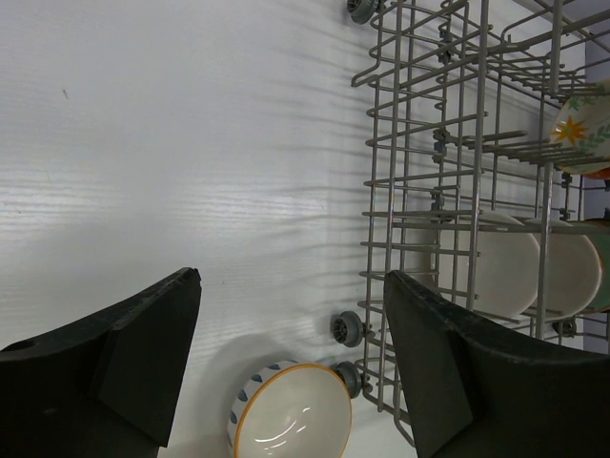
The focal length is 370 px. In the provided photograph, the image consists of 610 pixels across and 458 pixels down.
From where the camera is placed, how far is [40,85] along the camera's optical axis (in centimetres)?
25.4

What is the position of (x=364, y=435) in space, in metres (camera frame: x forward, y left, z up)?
(0.414, -0.063, -0.225)

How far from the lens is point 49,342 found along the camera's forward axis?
76 mm

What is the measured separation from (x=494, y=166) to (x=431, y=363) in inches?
18.21

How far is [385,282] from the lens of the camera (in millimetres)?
149

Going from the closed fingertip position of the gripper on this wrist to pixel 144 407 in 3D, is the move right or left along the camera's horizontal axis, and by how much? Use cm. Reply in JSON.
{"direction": "left", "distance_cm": 3.7}

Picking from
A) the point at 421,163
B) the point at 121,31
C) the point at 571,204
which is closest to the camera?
the point at 121,31

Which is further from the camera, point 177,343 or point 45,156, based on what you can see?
point 45,156

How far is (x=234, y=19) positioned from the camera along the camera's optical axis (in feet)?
1.070

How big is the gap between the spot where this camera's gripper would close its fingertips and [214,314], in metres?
0.195

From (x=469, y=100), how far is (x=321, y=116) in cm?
22.5

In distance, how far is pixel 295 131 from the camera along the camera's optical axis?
1.185 feet

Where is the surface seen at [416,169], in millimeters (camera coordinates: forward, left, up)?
(433, -126, 75)

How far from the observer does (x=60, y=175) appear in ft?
0.857

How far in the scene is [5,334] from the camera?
0.808 feet

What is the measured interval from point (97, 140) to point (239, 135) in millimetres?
113

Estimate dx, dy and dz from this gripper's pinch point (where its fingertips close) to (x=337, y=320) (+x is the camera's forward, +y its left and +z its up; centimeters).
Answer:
(23.1, -3.7, -7.1)

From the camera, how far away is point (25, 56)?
25.0 cm

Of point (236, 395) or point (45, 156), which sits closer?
point (45, 156)

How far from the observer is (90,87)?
0.270 m

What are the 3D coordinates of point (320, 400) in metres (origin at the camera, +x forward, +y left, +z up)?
(0.342, -0.012, -0.153)

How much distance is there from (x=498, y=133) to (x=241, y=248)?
1.251ft

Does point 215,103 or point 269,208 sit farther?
point 269,208

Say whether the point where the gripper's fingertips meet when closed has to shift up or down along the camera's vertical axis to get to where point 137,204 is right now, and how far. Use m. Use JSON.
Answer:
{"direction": "up", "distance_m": 0.039}

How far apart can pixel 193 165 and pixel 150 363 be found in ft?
0.770

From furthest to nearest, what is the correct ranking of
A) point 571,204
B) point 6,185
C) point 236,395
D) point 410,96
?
point 571,204
point 410,96
point 236,395
point 6,185

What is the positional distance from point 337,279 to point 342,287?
11 millimetres
